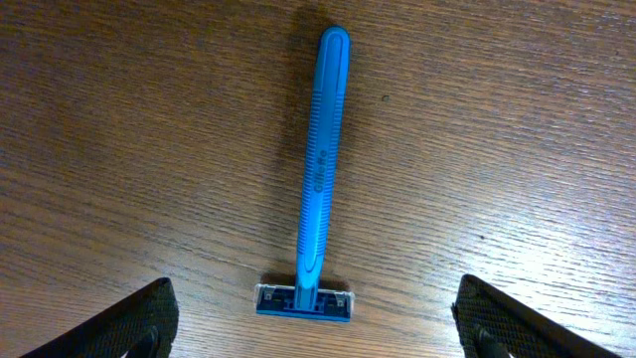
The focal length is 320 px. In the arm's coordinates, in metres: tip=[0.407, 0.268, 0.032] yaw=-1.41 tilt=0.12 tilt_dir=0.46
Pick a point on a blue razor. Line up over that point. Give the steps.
Blue razor: pixel (303, 301)
Going straight down, the gripper lands at: (318, 251)
Offset right in the image ≈ -0.005 m
Offset up in the image ≈ -0.026 m
Image right, in the arm's axes = (cos(yaw), sin(yaw)) = (cos(-1.41), sin(-1.41)) = (0.160, -0.987)
Image up, in the arm's axes = (-sin(yaw), cos(yaw)) = (0.987, 0.160)
Move = offset right * image right + offset up * image up = -0.005 * (0.160, -0.987) + (-0.026) * (0.987, 0.160) = (-0.026, 0.001) m
New position = tip + move = (0.407, 0.268) + (-0.026, 0.001) = (0.381, 0.269) m
Distance to move = sqrt((-0.026)^2 + 0.001^2) = 0.026 m
Already lined up (within 0.02 m)? 0.026 >= 0.02, so no
